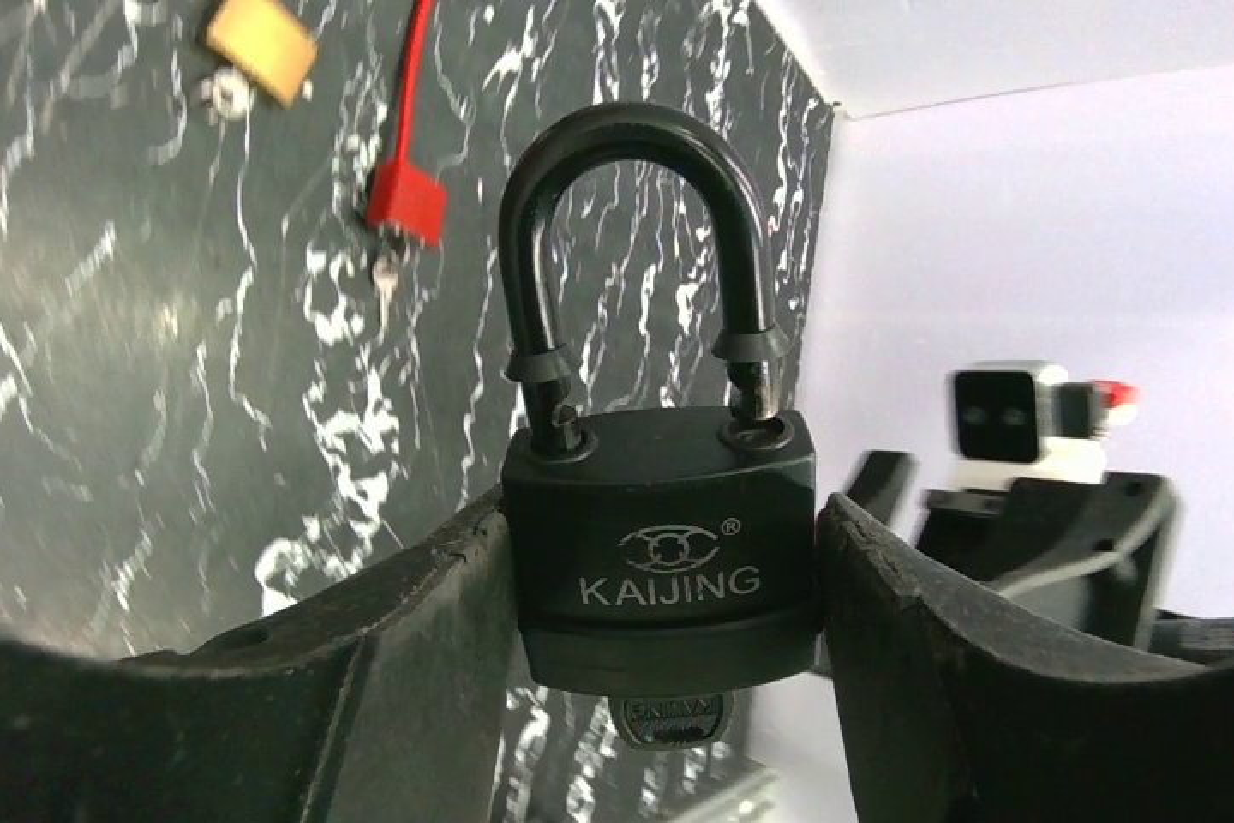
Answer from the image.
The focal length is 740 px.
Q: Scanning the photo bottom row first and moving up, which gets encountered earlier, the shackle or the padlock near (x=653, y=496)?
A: the padlock
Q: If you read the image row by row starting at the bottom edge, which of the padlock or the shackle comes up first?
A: the padlock
